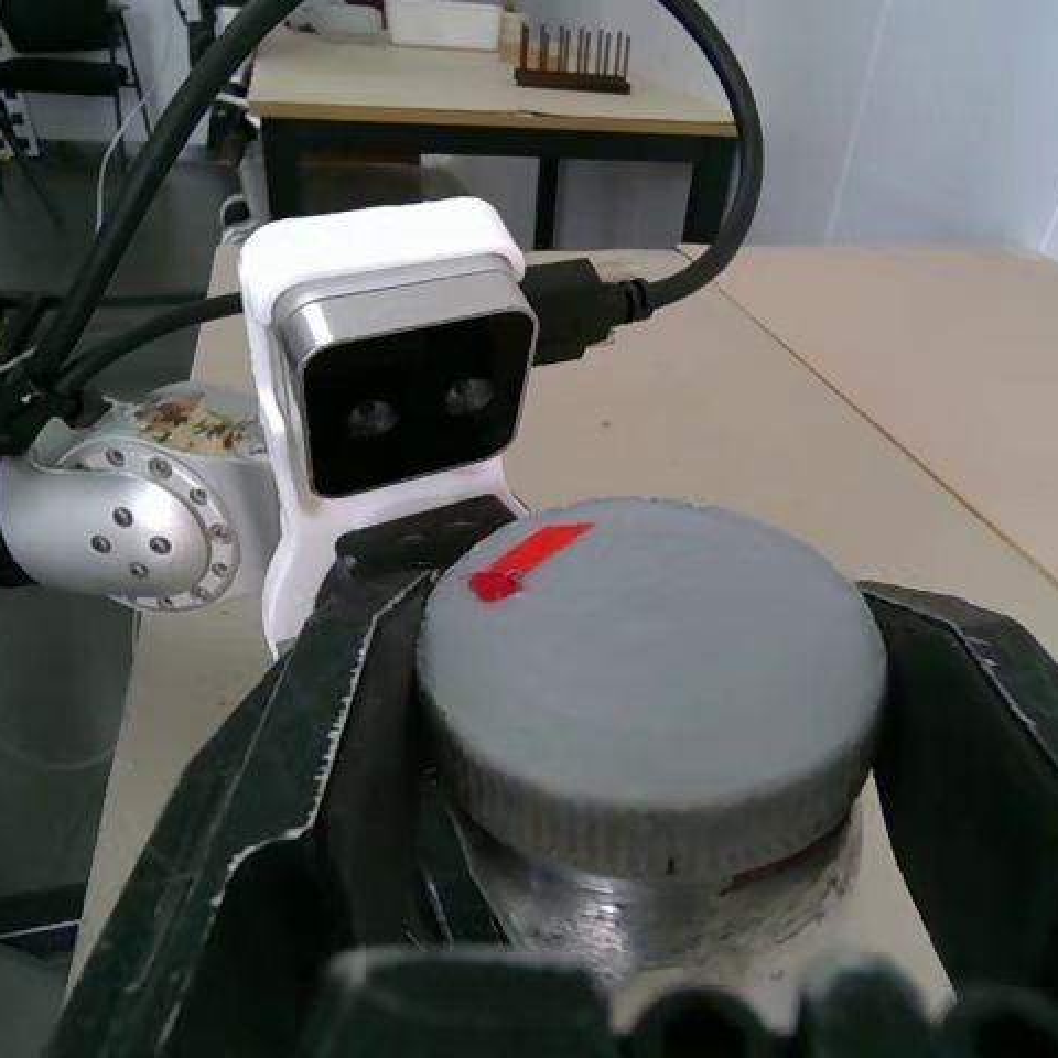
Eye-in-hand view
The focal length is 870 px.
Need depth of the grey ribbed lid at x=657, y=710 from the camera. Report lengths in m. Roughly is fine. Looks like 0.08 m.
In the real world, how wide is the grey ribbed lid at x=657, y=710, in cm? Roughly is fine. Around 4 cm across.
